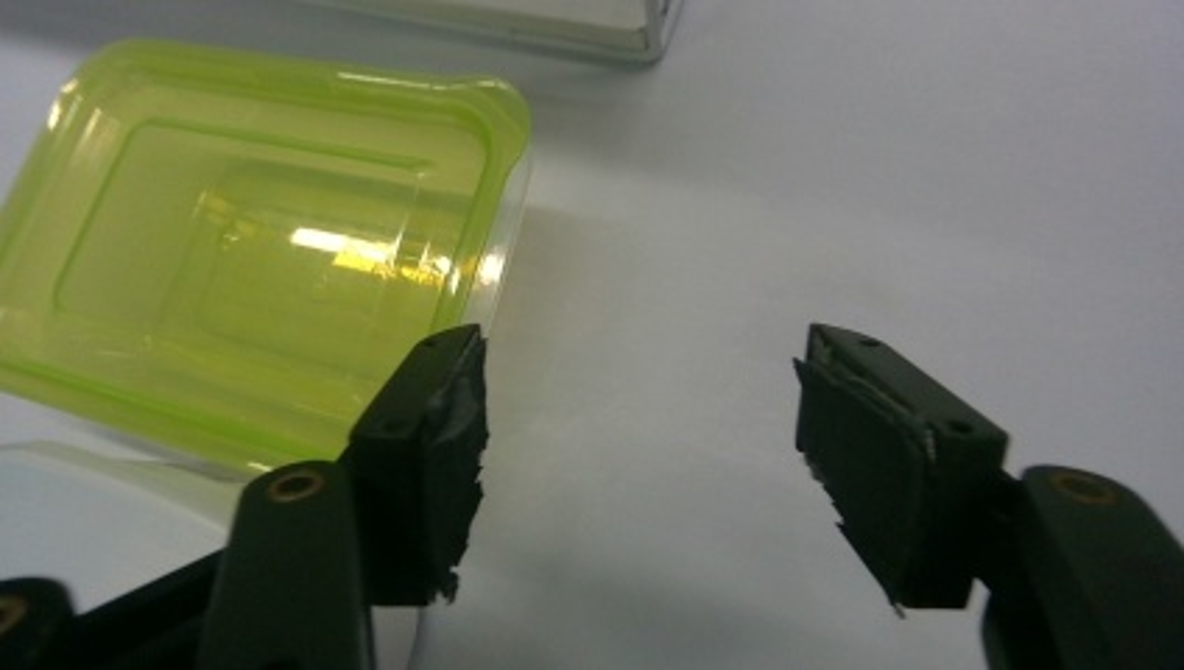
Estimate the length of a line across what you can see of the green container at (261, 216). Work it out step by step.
Actual span ≈ 14.4 cm
Edges: (233, 463), (279, 58)
Span in the image = √((279 − 233)² + (463 − 58)²) = 408 px
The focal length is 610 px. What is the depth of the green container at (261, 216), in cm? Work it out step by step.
Distance from the camera = focal length × actual span / span in the image = 610 × 14.4 / 408 = 21.5 cm
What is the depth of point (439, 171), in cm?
20.8
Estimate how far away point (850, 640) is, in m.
0.16
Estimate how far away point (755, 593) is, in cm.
16.4
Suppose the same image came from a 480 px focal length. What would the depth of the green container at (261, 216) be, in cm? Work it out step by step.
Distance from the camera = focal length × actual span / span in the image = 480 × 14.4 / 408 = 16.9 cm
